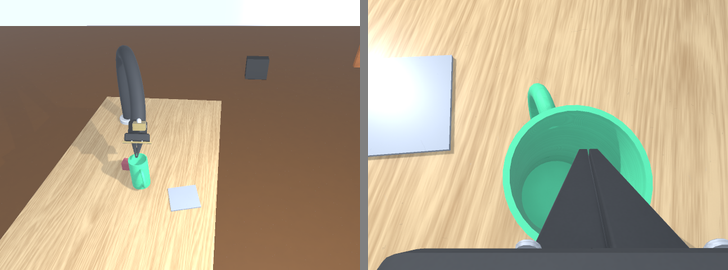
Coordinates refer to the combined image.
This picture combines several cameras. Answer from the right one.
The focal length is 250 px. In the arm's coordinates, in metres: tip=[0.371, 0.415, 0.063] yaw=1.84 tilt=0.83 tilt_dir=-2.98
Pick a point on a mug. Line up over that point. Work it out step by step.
Mug: at (556, 153)
Going straight down, the gripper lands at: (559, 188)
Error right in the picture ≈ -0.004 m
Error up in the picture ≈ 0.024 m
Picture right, in the arm's axes = (cos(yaw), sin(yaw)) = (cos(1.84), sin(1.84)) = (-0.266, 0.964)
Picture up, in the arm's axes = (-sin(yaw), cos(yaw)) = (-0.964, -0.266)
Move = error right · picture right + error up · picture up = -0.004 · (-0.266, 0.964) + 0.024 · (-0.964, -0.266) = (-0.022, -0.010) m
New position = tip + move = (0.371, 0.415) + (-0.022, -0.010) = (0.349, 0.405) m
Length of the move = √((-0.022)² + (-0.010)²) = 0.024 m
Lined up already (within 0.02 m)? 0.024 ≥ 0.02, so no
